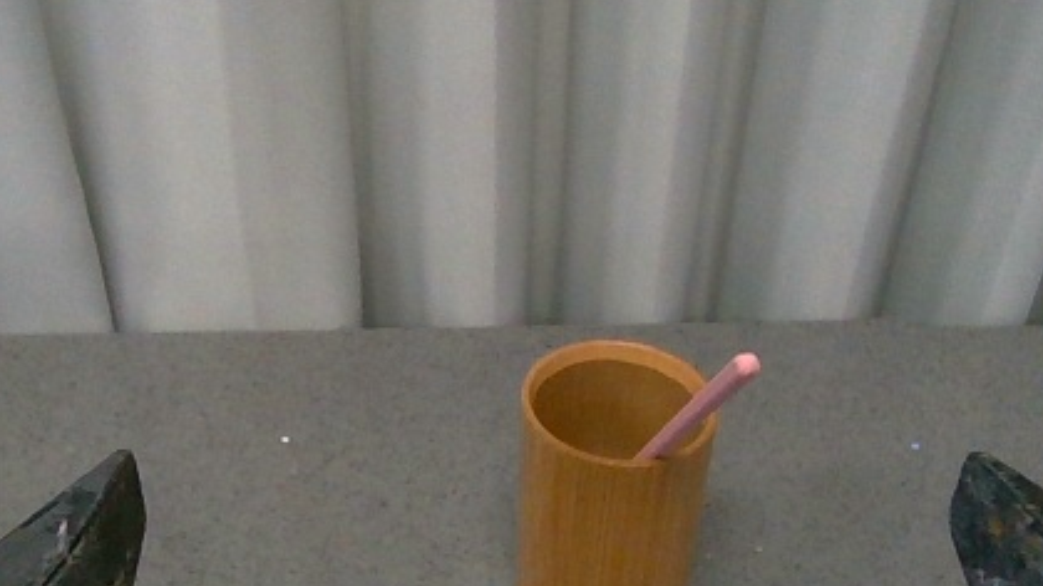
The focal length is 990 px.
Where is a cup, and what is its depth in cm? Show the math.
Pixel: (607, 517)
Endpoints: (520, 503), (701, 507)
Size in the image = √((701 − 520)² + (507 − 503)²) = 181 px
Real size ≈ 7.6 cm
Distance from the camera = focal length × real size / size in the image = 990 × 7.6 / 181 = 41.6 cm
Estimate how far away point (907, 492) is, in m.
0.543
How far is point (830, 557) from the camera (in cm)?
50.5
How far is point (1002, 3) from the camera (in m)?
0.608
